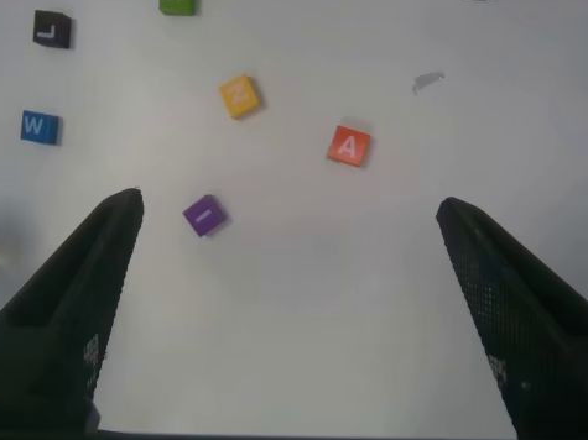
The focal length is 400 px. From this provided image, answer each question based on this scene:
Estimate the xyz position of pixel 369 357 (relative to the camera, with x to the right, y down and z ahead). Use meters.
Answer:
(0.073, 0.135, 0.399)

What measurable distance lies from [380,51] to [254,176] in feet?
0.52

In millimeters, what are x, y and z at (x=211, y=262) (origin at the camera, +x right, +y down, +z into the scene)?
(-83, 43, 397)

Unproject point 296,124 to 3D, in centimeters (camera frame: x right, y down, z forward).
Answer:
(0.2, -8.9, 37.7)

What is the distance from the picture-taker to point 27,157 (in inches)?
15.57

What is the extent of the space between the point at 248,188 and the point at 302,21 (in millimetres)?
159

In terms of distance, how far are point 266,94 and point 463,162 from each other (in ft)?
0.62

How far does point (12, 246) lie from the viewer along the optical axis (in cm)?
40.7

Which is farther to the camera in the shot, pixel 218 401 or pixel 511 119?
pixel 218 401

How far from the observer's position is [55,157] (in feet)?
1.29

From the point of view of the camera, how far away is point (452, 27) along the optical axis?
36.0cm

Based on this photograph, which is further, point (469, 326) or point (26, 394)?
point (469, 326)

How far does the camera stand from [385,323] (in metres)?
0.39

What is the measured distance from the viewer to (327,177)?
38.1cm

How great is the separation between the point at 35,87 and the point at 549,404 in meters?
0.47

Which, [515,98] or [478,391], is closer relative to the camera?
[515,98]

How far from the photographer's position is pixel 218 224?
0.38 meters

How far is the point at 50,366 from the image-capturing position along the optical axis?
7.5cm

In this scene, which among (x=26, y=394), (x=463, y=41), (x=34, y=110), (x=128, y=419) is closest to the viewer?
(x=26, y=394)

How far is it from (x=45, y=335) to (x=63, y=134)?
378 millimetres

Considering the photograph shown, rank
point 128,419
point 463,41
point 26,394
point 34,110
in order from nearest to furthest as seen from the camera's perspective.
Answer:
1. point 26,394
2. point 463,41
3. point 34,110
4. point 128,419

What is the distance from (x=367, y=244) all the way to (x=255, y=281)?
113 millimetres

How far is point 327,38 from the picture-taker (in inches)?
14.43
